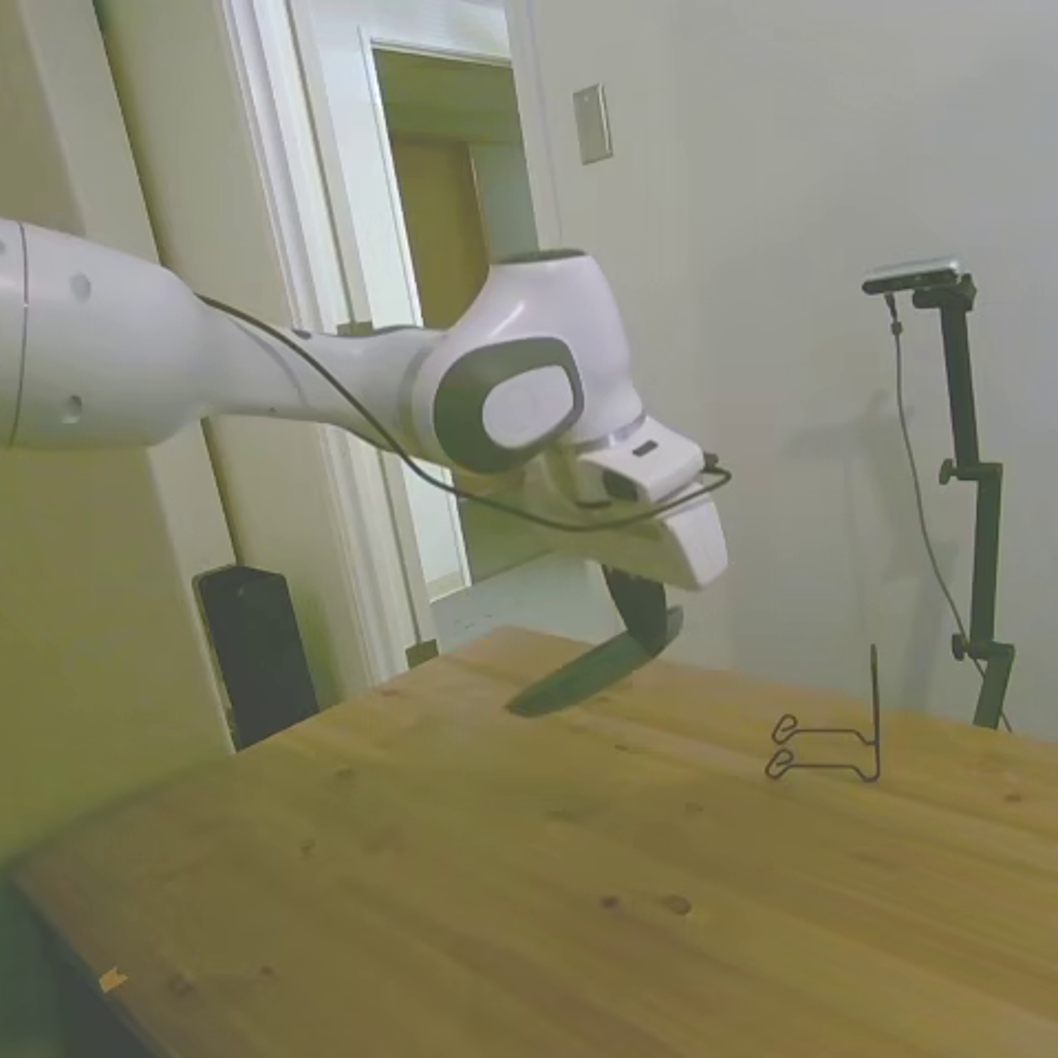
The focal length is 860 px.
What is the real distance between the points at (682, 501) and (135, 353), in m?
0.352
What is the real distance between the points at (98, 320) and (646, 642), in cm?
47.4
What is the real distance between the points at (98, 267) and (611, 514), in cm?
37.5
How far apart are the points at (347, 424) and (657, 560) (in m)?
0.250
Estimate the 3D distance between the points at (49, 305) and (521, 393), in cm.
25.5
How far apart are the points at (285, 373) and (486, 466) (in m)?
0.151
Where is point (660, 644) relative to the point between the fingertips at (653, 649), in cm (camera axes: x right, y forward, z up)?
0.6, -1.0, 0.5
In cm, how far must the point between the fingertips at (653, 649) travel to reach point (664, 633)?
2.1
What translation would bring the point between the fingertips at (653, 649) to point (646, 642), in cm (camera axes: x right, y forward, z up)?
-0.6, -1.9, 0.8
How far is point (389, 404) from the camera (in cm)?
59.3
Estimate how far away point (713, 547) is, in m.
0.641
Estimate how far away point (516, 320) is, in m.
0.571
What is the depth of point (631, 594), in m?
0.725
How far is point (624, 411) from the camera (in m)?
0.634
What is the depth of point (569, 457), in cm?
63.5
